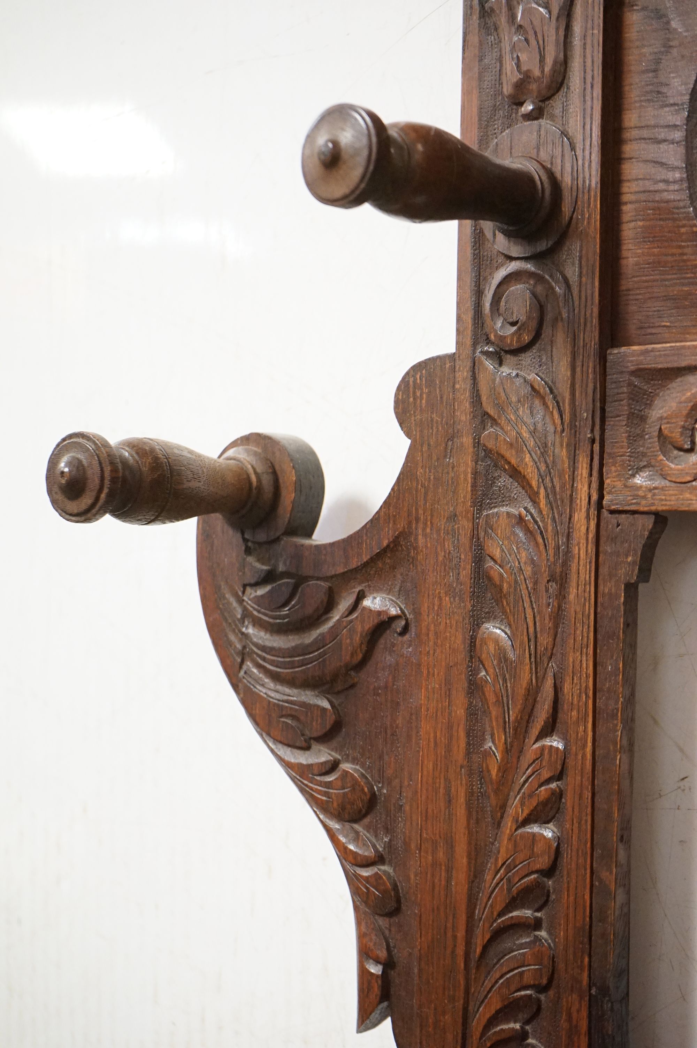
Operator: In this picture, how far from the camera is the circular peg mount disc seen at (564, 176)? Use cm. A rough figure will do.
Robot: 83 centimetres.
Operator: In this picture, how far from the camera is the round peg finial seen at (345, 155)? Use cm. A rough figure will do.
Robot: 71 centimetres.
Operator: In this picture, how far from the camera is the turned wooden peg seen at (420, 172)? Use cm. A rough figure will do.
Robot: 74 centimetres.
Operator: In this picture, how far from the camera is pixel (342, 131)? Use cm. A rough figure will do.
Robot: 71 centimetres.
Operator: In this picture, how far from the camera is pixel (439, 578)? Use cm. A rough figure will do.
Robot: 88 centimetres.
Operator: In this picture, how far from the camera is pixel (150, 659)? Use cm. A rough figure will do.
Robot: 120 centimetres.
